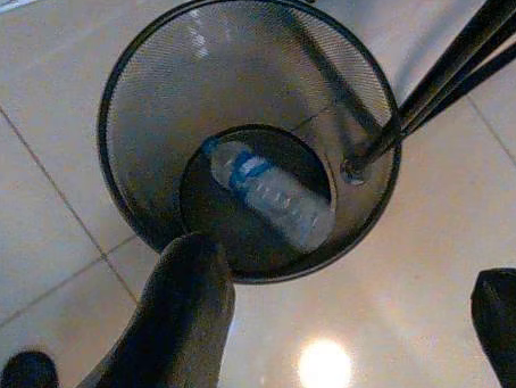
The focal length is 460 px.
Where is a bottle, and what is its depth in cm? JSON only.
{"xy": [297, 211], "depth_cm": 54.5}
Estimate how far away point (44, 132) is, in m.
0.601
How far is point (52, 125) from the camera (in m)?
0.603
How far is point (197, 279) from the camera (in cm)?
8.1
